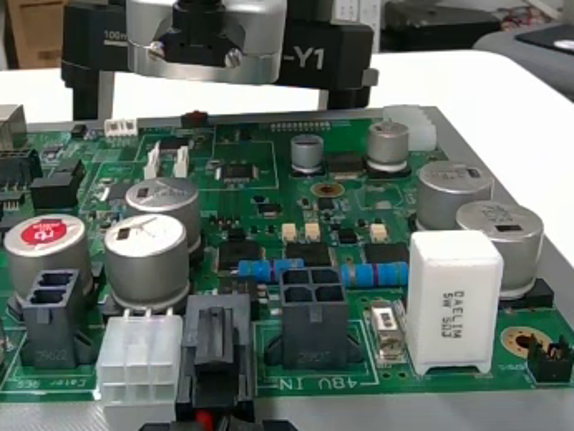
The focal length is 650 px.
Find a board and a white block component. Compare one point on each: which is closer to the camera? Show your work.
Board: at (339, 234), depth: about 17.4 cm
White block component: at (453, 274), depth: about 11.4 cm
Comparison: 11.4 < 17.4
Answer: white block component
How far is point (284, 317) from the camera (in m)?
0.121
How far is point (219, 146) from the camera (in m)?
0.239
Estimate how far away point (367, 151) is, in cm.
21.8
